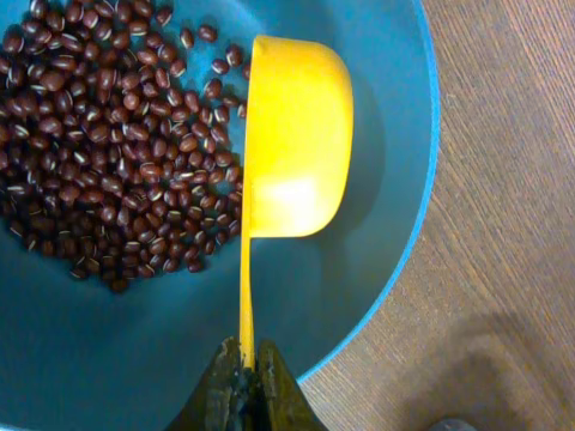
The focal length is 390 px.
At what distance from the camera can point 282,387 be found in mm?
68

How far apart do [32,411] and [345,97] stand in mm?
130

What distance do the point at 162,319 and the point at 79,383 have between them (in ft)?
0.13

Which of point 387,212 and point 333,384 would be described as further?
point 333,384

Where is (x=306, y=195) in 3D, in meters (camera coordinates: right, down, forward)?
(0.005, -0.005, 0.107)

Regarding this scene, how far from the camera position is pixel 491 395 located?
1.034 feet

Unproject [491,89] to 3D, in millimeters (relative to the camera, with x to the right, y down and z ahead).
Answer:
(120, -74, 239)

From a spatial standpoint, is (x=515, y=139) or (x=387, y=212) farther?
(x=515, y=139)

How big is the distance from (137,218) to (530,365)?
0.32 metres

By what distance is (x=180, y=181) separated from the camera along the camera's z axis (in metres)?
0.16

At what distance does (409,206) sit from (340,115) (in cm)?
3.5

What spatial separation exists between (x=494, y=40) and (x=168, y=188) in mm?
202

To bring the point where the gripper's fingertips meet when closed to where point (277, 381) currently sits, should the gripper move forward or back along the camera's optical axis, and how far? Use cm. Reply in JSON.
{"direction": "back", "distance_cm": 2.5}

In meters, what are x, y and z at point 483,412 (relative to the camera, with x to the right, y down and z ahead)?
(0.153, 0.155, 0.318)

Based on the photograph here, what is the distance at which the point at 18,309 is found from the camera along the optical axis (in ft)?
0.44

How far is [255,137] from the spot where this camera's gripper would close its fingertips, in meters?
0.06

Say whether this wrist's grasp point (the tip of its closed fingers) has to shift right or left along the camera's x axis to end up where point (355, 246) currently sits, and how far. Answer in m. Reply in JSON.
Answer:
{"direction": "right", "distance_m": 0.032}

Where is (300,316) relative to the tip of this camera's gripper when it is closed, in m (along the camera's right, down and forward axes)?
(0.013, 0.002, 0.046)

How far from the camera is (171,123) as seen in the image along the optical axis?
0.15 m

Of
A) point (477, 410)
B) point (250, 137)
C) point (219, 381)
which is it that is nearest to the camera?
point (219, 381)

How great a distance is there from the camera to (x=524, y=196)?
0.27 metres

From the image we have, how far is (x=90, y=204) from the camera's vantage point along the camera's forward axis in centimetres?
14.9

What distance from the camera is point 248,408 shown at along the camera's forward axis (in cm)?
7.1

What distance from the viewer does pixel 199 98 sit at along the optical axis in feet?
0.50

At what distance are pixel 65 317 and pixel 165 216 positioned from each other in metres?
0.06

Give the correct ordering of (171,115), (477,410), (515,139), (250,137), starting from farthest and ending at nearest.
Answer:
(477,410)
(515,139)
(171,115)
(250,137)

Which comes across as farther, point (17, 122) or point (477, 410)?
point (477, 410)
